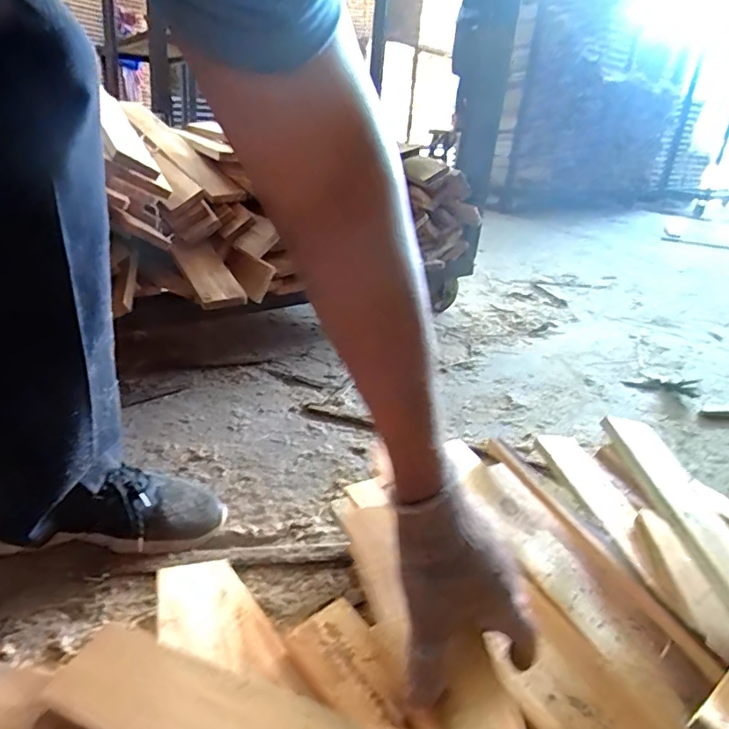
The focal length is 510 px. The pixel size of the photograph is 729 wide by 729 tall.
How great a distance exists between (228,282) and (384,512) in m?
0.43

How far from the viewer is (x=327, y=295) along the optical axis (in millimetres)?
322

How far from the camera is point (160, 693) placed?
0.35 metres

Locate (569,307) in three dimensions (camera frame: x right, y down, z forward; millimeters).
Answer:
(655, -182, 1644)

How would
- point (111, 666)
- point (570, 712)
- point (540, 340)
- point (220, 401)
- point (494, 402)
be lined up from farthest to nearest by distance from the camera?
point (540, 340) > point (494, 402) > point (220, 401) > point (570, 712) > point (111, 666)

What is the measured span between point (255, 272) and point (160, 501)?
381 mm

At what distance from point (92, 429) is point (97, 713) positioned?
0.23m

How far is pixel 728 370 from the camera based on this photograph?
1.28 meters

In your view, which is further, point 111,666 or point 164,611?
point 164,611

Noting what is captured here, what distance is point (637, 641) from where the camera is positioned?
49.1cm

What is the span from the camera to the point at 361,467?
76.5 cm

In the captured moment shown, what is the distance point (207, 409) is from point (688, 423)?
90.9 centimetres

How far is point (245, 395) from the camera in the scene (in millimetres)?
915

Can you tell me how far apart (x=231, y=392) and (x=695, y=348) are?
1.27m

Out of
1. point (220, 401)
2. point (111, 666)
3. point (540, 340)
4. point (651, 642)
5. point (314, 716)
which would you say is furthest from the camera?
point (540, 340)

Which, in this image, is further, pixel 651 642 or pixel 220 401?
pixel 220 401

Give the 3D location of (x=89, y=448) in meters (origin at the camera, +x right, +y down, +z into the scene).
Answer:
(-0.257, 0.079, 0.480)

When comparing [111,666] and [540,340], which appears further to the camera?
[540,340]

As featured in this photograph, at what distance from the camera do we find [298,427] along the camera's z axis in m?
0.84

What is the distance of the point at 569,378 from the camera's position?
1136 millimetres

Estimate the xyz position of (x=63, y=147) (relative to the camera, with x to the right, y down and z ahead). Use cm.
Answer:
(-21.0, -15.1, 35.8)

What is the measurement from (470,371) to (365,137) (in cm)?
91.0

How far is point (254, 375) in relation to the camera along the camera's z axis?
0.99 m
